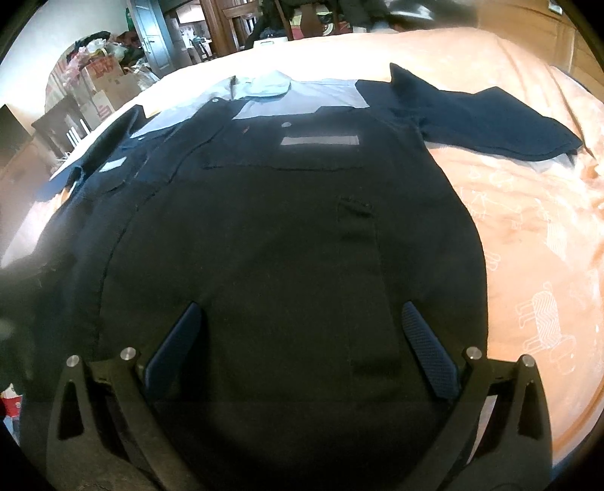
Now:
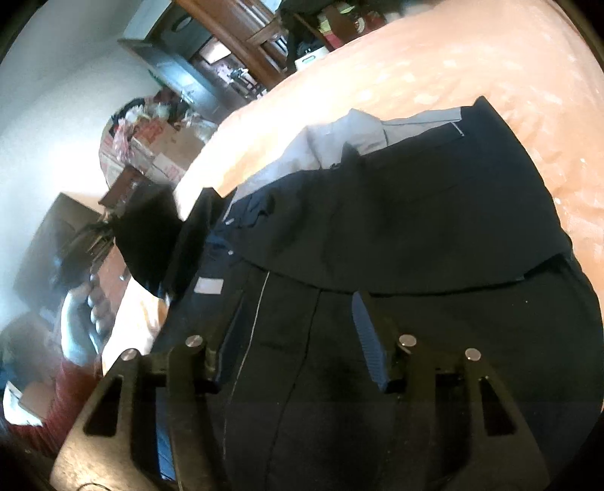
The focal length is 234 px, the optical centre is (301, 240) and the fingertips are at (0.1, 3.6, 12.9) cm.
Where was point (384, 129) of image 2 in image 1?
[290, 83]
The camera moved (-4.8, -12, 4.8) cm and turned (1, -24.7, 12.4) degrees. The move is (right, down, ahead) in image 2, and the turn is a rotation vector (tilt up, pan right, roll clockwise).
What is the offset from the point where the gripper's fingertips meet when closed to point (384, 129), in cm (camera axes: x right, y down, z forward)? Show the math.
In image 1: (290, 83)
Lens distortion: too large to triangulate
Depth by eye ~ 28.3 cm
Right of the camera ~ 11.5 cm
Down from the camera ~ -15.3 cm
From the fingertips = (right, down, depth) - fingertips = (11.5, -15.3, 28.3) - (0.1, 3.6, 12.9) = (11.4, -18.9, 15.4) cm
If I closed now, would that point be between the fingertips? no
